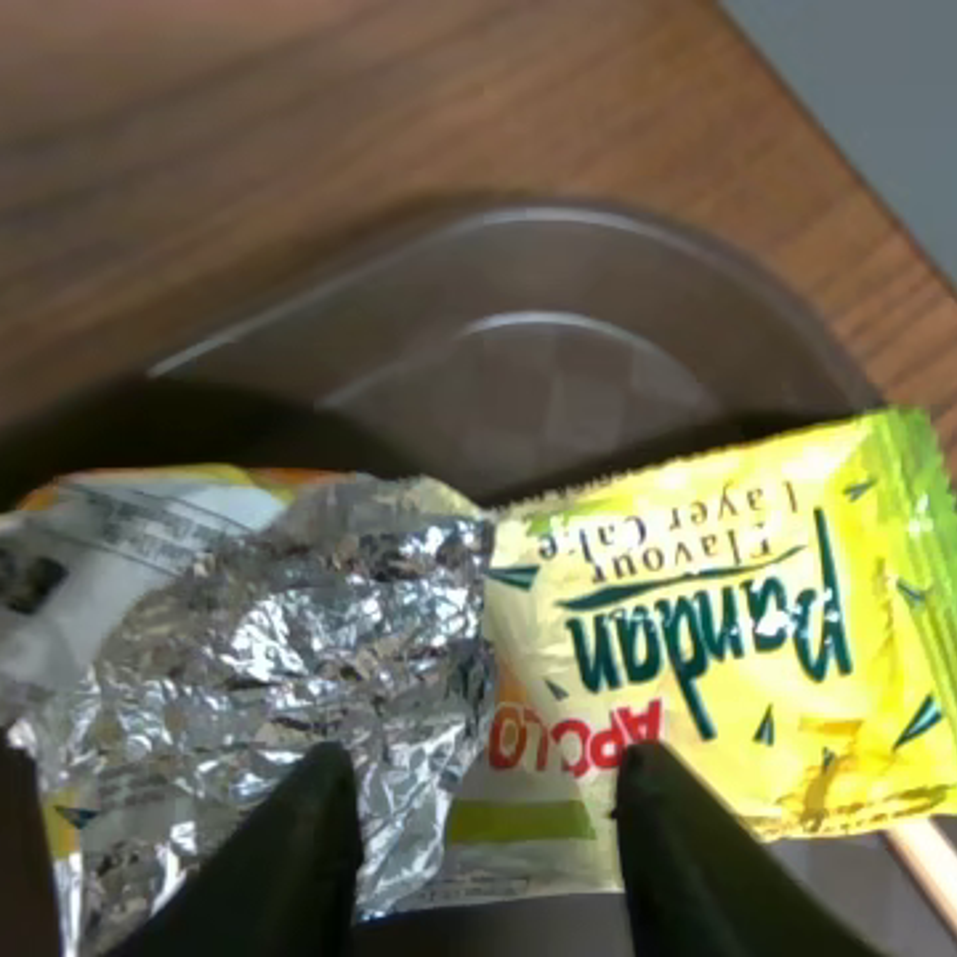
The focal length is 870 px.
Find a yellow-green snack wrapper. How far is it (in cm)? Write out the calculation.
Location: (735, 602)
Opposite edges: (703, 455), (798, 836)
Span in pixels = √((798 − 703)² + (836 − 455)²) = 393 px
Physical span ≈ 5.5 cm
Depth = focal length × physical span ÷ span in pixels = 870 × 5.5 ÷ 393 = 12.2 cm
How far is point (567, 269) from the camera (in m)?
0.144
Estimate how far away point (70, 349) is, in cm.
13.4
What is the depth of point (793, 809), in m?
0.115
